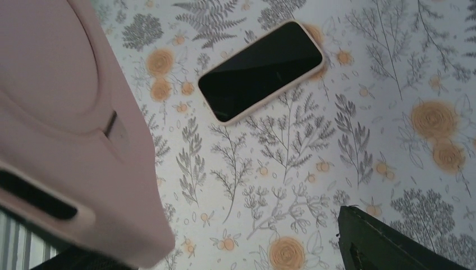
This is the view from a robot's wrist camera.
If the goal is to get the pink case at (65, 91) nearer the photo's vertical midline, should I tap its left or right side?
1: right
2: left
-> 2
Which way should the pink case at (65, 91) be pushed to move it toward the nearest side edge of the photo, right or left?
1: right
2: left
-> 2
